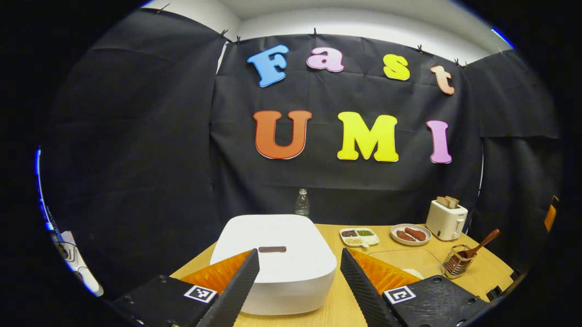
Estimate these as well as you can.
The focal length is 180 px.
Depth-wise, which is further back, point <340, 237> or point <408, 105>?
Point <408, 105>.

Depth-wise, which is further back, point <429, 123> or point <195, 263>?
Point <429, 123>.

In the actual world, point <408, 105> is how far from point <340, 237>?
87.2 centimeters.

Give me the range from the camera to point <201, 101>.
81.4 centimeters.

How far from the camera would you say point <367, 129> is?
82.4 centimeters.

Can you tell how far point <247, 139> is from the camera?
89.6 centimeters.

